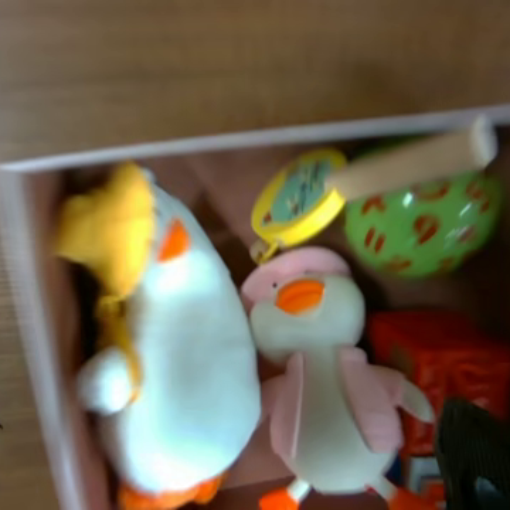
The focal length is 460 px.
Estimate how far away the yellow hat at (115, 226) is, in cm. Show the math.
True span ≈ 4.0 cm
Edge pixels: (84, 264), (149, 185)
Apparent span = √((149 − 84)² + (264 − 185)²) = 102 px
Depth = focal length × true span ÷ apparent span = 460 × 4.0 ÷ 102 = 18.0 cm
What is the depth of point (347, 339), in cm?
19.1
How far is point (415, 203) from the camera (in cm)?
17.6
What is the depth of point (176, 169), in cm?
22.2
